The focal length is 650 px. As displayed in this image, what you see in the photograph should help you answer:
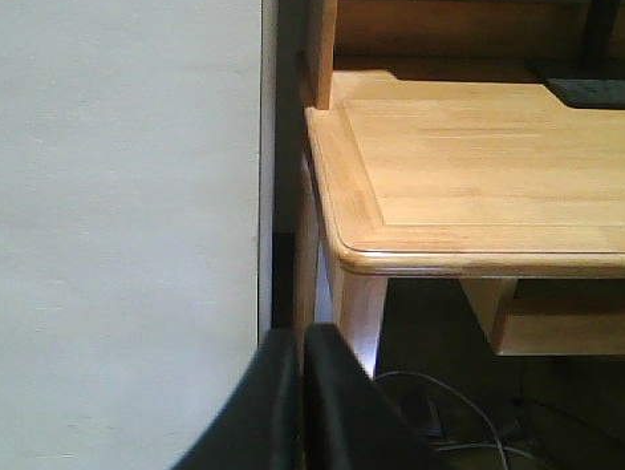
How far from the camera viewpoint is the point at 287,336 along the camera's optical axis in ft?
0.374

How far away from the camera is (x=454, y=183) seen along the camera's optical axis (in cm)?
61.4

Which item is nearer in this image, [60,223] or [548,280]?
[548,280]

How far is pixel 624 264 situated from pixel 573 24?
543 mm

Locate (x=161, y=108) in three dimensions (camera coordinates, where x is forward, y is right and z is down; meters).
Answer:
(0.732, -0.170, -0.143)

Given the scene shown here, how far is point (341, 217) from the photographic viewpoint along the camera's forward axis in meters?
0.551

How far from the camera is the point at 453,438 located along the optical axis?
1.303 metres

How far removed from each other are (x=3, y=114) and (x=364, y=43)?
0.490 m

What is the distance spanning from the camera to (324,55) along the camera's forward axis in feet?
2.364

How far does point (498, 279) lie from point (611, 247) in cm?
9.2

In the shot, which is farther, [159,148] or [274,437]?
[159,148]

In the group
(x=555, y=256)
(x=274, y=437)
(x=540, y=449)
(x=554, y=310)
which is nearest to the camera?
(x=274, y=437)

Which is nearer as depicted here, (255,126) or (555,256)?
(555,256)

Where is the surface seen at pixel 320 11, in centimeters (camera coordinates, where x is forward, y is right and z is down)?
(70.8, 0.9, -24.3)

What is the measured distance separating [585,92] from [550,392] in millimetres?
806

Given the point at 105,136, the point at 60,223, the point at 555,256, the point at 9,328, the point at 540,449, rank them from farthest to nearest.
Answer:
the point at 540,449 → the point at 9,328 → the point at 60,223 → the point at 105,136 → the point at 555,256

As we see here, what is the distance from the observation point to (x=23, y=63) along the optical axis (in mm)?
692

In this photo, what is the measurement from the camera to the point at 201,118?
0.743 m

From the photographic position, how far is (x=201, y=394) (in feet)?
3.155

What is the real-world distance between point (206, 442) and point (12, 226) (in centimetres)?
79.6

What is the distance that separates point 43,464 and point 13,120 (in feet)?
1.810

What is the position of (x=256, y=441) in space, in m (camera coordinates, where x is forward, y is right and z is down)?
(0.081, -0.007, 0.025)

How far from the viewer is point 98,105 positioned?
2.377ft
